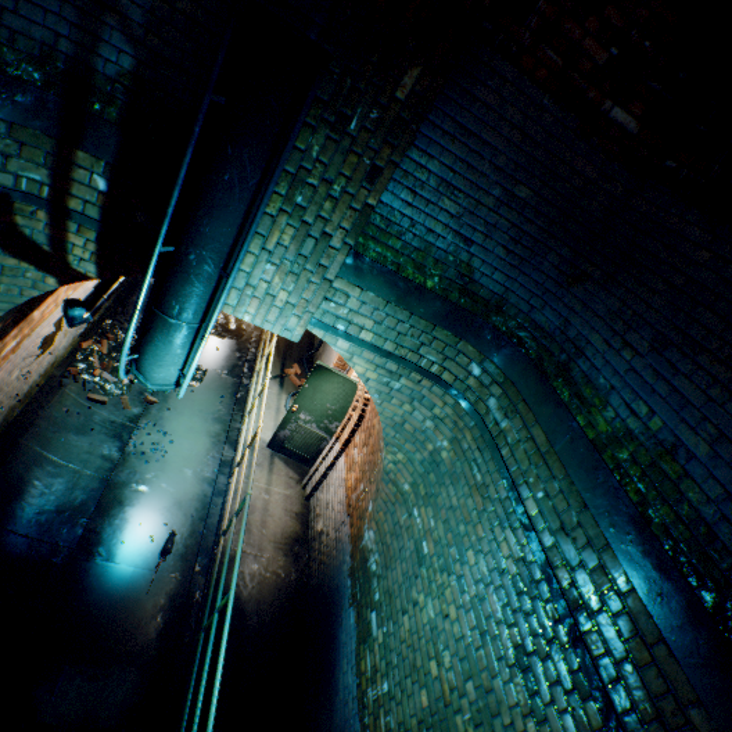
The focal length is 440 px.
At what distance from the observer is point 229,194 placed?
2.80m

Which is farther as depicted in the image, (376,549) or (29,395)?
(29,395)

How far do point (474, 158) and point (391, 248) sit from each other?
919mm

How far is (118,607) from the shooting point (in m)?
5.92

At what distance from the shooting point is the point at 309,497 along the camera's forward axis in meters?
7.64

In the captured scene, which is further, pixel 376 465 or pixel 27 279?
pixel 376 465

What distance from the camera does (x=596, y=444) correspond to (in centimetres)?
312

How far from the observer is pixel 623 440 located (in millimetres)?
2959

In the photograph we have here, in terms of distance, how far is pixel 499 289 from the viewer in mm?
3990

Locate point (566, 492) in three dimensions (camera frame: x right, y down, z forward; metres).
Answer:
(1.43, 0.91, 3.19)

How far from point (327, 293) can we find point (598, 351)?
224 cm

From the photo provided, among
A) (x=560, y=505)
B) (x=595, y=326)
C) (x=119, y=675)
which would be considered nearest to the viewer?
(x=560, y=505)

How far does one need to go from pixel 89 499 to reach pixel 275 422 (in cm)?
331

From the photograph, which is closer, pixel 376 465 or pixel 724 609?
pixel 724 609

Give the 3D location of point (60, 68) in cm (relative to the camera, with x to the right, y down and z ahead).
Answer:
(-196, -191, 282)

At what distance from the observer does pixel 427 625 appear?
3.92m

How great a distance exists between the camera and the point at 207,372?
10.3 metres

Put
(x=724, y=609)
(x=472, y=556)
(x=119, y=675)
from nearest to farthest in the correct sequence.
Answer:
(x=724, y=609), (x=472, y=556), (x=119, y=675)

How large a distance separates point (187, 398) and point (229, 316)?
3.65m

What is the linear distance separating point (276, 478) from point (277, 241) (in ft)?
17.0

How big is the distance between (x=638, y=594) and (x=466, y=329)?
2.41 meters

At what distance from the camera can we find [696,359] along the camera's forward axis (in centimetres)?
273

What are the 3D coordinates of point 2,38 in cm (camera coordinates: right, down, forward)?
(-216, -195, 261)
